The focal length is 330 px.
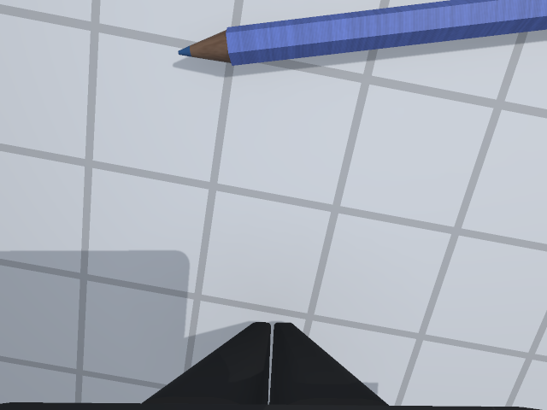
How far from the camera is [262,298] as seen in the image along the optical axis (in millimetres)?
103

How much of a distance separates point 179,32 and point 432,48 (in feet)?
0.213

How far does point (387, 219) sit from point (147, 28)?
0.083m

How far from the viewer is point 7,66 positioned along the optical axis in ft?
0.291

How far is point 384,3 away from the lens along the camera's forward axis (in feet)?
0.271

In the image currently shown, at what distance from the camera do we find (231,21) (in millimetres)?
85

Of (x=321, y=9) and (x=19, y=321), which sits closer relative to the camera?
(x=321, y=9)

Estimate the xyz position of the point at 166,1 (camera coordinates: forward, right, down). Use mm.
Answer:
(84, -27, -51)

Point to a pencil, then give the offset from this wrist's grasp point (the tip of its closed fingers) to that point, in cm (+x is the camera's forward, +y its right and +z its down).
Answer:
(370,30), offset (-2.5, 2.3, -7.8)

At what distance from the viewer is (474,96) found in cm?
8.7

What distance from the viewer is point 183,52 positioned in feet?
0.268

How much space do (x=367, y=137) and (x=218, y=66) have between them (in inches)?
1.75

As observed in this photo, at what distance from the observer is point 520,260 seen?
3.86 inches

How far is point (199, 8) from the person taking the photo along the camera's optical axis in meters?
0.084

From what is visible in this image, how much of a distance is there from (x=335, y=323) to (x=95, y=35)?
0.106 meters

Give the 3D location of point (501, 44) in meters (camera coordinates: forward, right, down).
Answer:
(0.084, 0.058, -0.041)
